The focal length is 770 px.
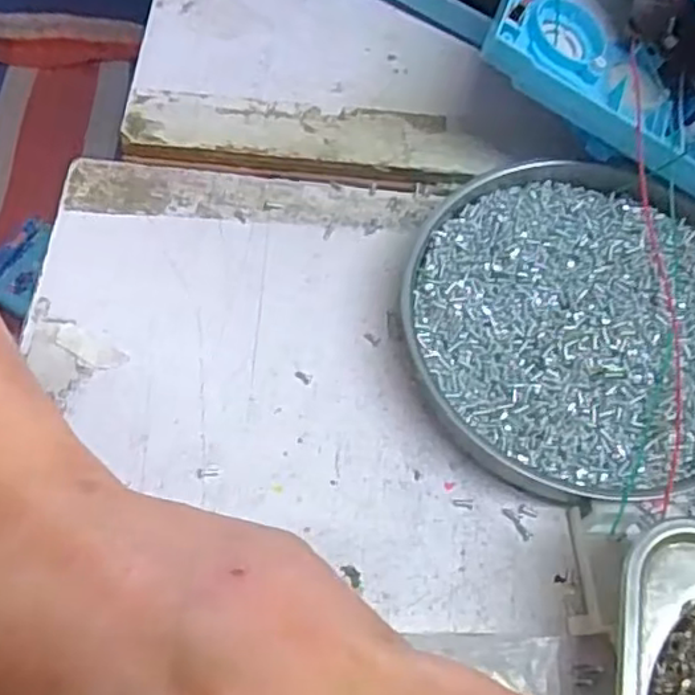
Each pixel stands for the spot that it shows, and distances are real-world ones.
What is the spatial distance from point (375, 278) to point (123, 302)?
0.318ft

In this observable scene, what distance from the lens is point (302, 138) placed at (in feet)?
1.067

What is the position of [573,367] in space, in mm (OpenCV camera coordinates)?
(83, 7, 282)

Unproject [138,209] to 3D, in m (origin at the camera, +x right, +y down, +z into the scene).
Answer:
(-0.085, -0.056, 0.318)

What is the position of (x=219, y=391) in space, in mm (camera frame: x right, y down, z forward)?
(-46, 16, 280)

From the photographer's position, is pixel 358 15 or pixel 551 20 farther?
pixel 358 15

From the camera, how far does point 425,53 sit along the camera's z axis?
1.160ft

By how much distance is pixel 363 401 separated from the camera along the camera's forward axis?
11.15 inches

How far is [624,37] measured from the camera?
0.312m

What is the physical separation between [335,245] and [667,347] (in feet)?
0.436

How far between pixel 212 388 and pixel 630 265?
0.166 m

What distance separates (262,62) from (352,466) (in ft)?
0.607

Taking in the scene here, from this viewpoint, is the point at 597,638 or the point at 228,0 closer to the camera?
the point at 597,638

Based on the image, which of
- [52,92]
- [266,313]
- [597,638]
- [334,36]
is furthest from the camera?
[52,92]

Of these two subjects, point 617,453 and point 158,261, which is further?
point 158,261

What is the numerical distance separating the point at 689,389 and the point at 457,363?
82 millimetres

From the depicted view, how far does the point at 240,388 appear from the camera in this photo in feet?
0.924

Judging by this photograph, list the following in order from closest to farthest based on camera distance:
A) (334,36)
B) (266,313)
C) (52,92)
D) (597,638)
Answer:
(597,638) < (266,313) < (334,36) < (52,92)

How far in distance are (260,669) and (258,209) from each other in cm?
22.0

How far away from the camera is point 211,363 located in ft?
0.935

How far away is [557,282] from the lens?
29.7 cm

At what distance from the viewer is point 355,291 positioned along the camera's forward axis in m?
0.304

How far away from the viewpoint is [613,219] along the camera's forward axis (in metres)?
0.308
